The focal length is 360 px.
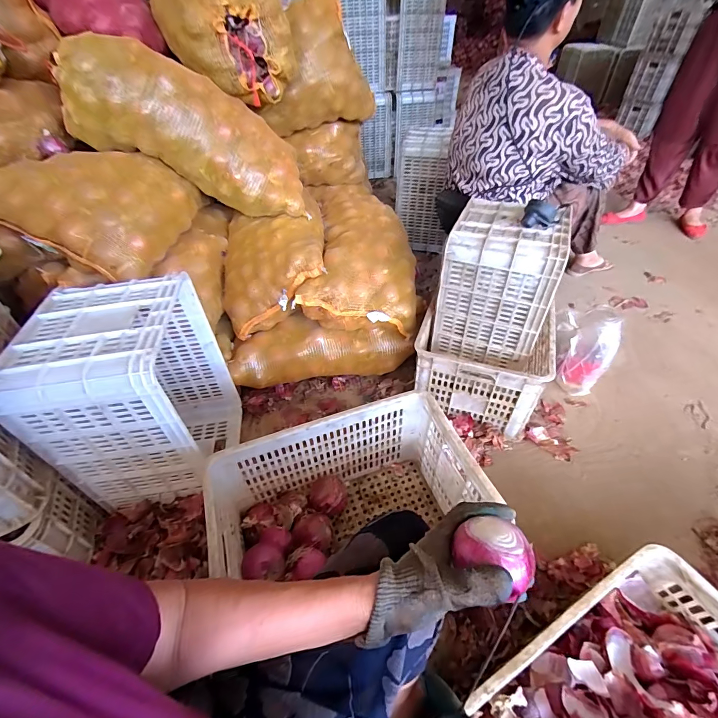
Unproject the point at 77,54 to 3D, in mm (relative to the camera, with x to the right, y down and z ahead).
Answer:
(-726, -785, 931)

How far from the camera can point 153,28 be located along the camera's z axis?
1.11 m

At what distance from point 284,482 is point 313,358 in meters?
0.42

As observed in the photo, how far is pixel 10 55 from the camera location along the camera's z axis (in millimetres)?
1055

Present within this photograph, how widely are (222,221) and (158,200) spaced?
0.35m

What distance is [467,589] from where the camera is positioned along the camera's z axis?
327 mm

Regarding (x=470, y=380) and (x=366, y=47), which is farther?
(x=366, y=47)

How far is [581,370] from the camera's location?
3.671ft

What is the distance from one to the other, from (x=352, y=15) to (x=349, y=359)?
2191 mm

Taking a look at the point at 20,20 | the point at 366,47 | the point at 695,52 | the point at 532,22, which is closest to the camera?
the point at 532,22

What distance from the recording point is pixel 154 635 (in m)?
0.33

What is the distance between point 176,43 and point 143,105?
12.43 inches

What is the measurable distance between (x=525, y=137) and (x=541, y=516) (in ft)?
3.43

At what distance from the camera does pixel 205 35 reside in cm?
99.9

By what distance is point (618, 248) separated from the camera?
1.83 meters

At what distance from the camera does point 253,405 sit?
1.19 meters

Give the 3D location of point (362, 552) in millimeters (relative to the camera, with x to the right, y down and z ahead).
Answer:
(4, 231, 431)

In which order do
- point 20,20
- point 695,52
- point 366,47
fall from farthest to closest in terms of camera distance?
1. point 366,47
2. point 695,52
3. point 20,20

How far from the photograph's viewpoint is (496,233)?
92.4 cm

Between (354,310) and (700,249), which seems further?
(700,249)

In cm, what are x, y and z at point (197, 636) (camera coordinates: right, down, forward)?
(-16.3, 27.9, 36.3)

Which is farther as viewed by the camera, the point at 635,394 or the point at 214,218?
the point at 214,218

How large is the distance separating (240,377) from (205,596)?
0.83 metres
